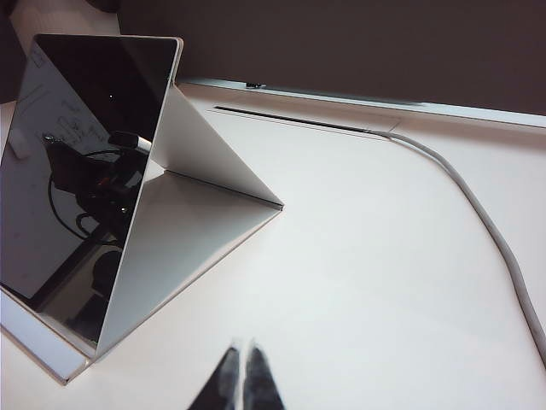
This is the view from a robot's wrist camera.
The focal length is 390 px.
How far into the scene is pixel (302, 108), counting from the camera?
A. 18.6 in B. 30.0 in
B.
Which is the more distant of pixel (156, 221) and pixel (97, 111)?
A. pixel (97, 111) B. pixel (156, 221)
B.
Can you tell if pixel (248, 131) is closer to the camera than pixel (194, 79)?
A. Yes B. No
A.
